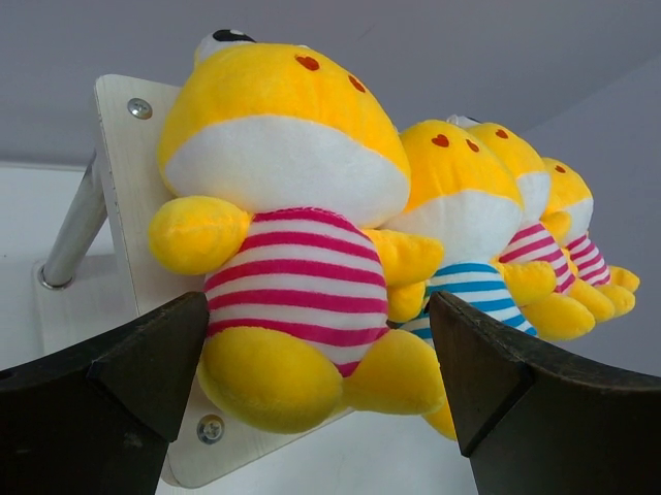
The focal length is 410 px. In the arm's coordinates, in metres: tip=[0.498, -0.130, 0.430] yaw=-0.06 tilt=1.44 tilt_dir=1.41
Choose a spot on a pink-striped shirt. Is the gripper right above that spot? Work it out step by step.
Pink-striped shirt: at (304, 277)
Going straight down, the gripper lands at: (317, 297)
Offset right in the picture ≈ -0.006 m
Offset up in the picture ≈ 0.007 m
Picture right, in the arm's axes = (cos(yaw), sin(yaw)) = (cos(-0.06), sin(-0.06)) = (0.998, -0.060)
Picture up, in the arm's axes = (-sin(yaw), cos(yaw)) = (0.060, 0.998)
Move = offset right · picture right + offset up · picture up = -0.006 · (0.998, -0.060) + 0.007 · (0.060, 0.998) = (-0.006, 0.007) m
New position = tip + move = (0.498, -0.130) + (-0.006, 0.007) = (0.492, -0.123) m
Length of the move = √((-0.006)² + 0.007²) = 0.009 m
Lined up (within 0.02 m)? 0.009 < 0.02, so yes
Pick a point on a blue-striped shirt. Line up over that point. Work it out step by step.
Blue-striped shirt: at (476, 283)
Going straight down, the gripper lands at: (317, 297)
Offset right in the picture ≈ 0.112 m
Offset up in the picture ≈ 0.040 m
Picture right, in the arm's axes = (cos(yaw), sin(yaw)) = (cos(-0.06), sin(-0.06)) = (0.998, -0.060)
Picture up, in the arm's axes = (-sin(yaw), cos(yaw)) = (0.060, 0.998)
Move = offset right · picture right + offset up · picture up = 0.112 · (0.998, -0.060) + 0.040 · (0.060, 0.998) = (0.114, 0.033) m
New position = tip + move = (0.498, -0.130) + (0.114, 0.033) = (0.612, -0.097) m
Length of the move = √(0.114² + 0.033²) = 0.119 m
Lined up already (within 0.02 m)? 0.119 ≥ 0.02, so no
